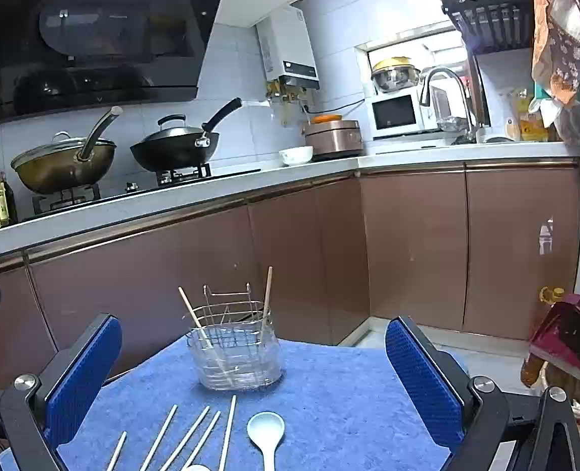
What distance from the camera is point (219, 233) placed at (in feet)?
2.477

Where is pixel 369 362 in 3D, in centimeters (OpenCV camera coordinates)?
(14.3, 22.1, 50.1)

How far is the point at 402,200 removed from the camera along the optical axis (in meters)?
1.141

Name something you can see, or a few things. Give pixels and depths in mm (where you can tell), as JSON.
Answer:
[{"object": "wire rack", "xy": [233, 353]}, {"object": "white counter", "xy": [146, 197], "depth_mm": 603}, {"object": "red dustpan", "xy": [578, 345]}, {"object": "blue towel", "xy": [347, 412], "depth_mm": 392}]

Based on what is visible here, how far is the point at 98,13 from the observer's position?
24.74 inches

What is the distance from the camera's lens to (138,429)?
367mm

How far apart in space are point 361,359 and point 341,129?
1.301 metres

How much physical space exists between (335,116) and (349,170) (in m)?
0.563

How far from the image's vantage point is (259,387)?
469 mm

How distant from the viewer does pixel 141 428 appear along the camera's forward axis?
37.2 cm

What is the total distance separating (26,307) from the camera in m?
0.420

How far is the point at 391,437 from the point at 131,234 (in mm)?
596

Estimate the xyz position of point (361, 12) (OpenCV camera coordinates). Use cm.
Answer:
(47.7, -132.9, 148.4)

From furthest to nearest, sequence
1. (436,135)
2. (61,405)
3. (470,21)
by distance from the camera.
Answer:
1. (436,135)
2. (470,21)
3. (61,405)

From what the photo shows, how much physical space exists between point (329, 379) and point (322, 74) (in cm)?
181.2

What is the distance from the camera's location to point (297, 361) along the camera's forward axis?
540 millimetres

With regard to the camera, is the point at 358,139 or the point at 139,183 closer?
the point at 139,183

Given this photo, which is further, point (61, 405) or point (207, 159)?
point (207, 159)
